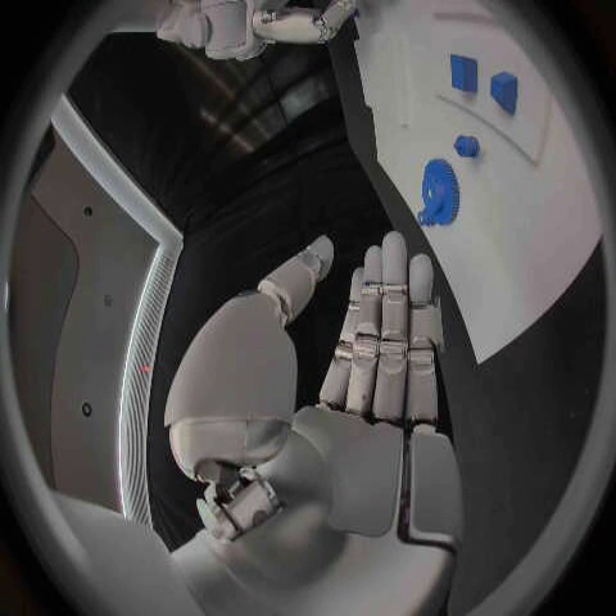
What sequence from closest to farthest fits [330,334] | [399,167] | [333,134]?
1. [399,167]
2. [330,334]
3. [333,134]

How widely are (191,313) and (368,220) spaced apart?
124.5cm

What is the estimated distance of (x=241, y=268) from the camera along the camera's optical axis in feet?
3.291

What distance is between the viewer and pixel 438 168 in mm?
126

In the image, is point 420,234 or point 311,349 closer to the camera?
point 420,234

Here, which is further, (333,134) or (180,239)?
(180,239)

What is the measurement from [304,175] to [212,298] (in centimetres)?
90.2

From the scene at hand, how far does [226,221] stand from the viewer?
1262 mm

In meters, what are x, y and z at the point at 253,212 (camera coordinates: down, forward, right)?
(-0.550, 1.134, -0.390)

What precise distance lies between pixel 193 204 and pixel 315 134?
1.215 meters

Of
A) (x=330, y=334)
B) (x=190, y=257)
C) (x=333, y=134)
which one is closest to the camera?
(x=330, y=334)

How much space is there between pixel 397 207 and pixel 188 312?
1382 millimetres

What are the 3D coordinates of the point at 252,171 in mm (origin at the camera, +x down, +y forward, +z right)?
(-887, 1196, -451)

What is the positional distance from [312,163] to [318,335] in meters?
0.964

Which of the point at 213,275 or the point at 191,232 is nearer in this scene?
the point at 213,275

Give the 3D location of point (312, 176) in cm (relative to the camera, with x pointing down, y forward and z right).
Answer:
(-68.7, 100.6, 2.8)

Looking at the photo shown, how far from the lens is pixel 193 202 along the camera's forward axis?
1.319 m

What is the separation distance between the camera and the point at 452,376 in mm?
218

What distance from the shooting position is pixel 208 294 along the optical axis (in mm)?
1075

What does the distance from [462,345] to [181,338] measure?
1471mm

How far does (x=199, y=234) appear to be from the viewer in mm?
1422

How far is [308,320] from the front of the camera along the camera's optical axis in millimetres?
730

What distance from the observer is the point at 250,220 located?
44.05 inches
